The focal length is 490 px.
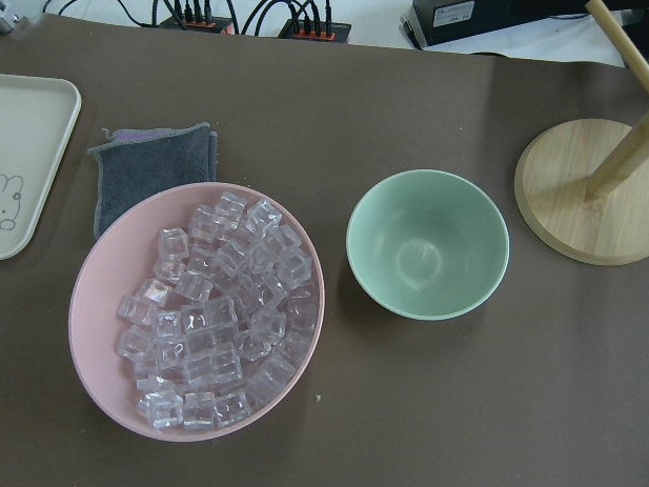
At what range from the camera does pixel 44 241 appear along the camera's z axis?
19.99 inches

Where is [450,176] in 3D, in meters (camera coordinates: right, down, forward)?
(0.110, -0.059, 0.426)

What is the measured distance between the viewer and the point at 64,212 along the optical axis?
0.52 m

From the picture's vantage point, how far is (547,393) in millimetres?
413

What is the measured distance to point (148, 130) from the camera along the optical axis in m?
0.53

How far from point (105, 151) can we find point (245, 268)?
237mm

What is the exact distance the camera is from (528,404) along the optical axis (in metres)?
0.41

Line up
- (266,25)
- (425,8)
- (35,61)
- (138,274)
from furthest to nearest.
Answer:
1. (266,25)
2. (425,8)
3. (35,61)
4. (138,274)

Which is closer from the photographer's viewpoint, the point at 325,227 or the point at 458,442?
the point at 458,442

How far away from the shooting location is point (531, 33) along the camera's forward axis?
2.169 ft

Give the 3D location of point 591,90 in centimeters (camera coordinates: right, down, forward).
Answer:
(27.9, -16.0, 50.7)

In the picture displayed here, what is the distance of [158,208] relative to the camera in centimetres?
41.3

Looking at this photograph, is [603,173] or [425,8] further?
[425,8]

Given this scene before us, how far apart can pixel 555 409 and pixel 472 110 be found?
0.986 ft

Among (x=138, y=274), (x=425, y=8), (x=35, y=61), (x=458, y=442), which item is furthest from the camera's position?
(x=425, y=8)

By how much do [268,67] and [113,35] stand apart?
0.21 meters

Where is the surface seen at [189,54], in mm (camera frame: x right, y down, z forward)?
(-159, -223, 573)

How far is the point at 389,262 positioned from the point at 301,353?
13.6 cm

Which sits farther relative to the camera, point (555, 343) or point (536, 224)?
point (536, 224)

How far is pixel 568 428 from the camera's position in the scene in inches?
15.85

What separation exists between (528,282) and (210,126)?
0.36m

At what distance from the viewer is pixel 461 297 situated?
0.41 metres

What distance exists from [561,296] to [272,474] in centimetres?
29.8
